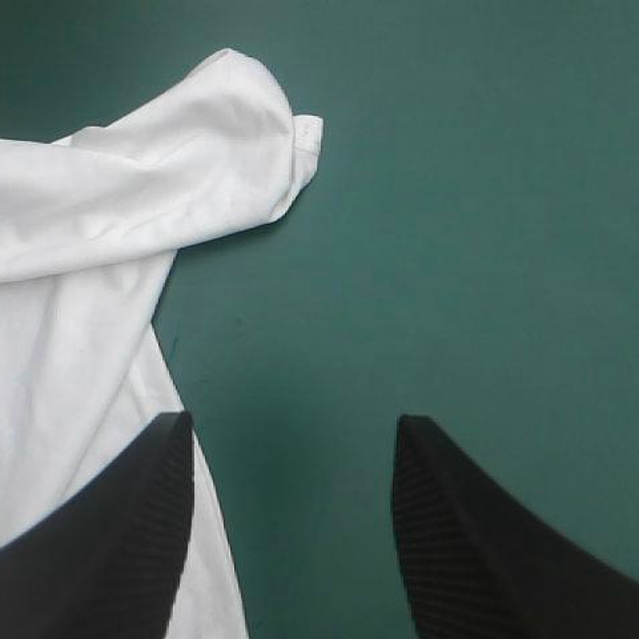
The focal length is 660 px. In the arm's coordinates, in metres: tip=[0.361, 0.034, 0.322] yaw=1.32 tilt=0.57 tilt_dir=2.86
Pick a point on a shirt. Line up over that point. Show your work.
Shirt: pixel (249, 132)
Where the gripper would land: (277, 437)
Error right in the picture ≈ -0.020 m
Error up in the picture ≈ 0.170 m
Picture right, in the arm's axes = (cos(yaw), sin(yaw)) = (cos(1.32), sin(1.32)) = (0.248, 0.969)
Picture up, in the arm's axes = (-sin(yaw), cos(yaw)) = (-0.969, 0.248)
Move = error right · picture right + error up · picture up = -0.020 · (0.248, 0.969) + 0.170 · (-0.969, 0.248) = (-0.170, 0.023) m
New position = tip + move = (0.361, 0.034) + (-0.170, 0.023) = (0.191, 0.057) m
Distance to move = √((-0.170)² + 0.023²) = 0.172 m
Already lined up (within 0.02 m)? 0.172 ≥ 0.02, so no
